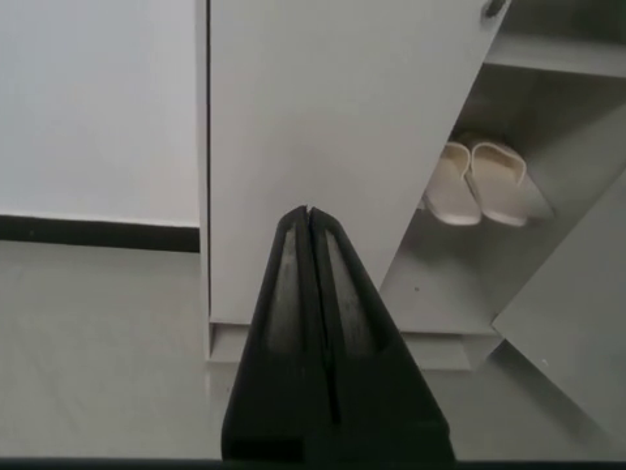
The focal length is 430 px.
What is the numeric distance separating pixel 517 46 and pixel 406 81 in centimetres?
21.2

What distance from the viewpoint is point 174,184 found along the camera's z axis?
2.946 feet

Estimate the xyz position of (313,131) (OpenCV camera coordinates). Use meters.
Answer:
(-0.001, -0.114, 0.474)

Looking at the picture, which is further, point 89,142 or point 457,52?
point 89,142

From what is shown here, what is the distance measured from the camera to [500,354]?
995 millimetres

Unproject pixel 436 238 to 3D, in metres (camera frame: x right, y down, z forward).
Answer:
(0.274, 0.007, 0.990)

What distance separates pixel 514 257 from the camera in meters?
0.831

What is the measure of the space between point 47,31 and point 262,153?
485 millimetres

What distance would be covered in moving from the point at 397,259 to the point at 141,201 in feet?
1.877

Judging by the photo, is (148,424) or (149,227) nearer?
(148,424)

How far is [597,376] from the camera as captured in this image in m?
0.719

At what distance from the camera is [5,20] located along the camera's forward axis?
2.125ft

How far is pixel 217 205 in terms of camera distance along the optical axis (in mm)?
528

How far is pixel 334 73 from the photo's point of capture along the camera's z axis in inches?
16.94

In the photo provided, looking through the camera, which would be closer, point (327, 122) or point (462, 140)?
point (327, 122)

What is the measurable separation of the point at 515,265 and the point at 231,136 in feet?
2.016

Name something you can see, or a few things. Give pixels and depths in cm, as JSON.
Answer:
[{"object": "closed door", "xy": [327, 118], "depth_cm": 46.4}]

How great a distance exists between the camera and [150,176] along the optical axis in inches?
34.59
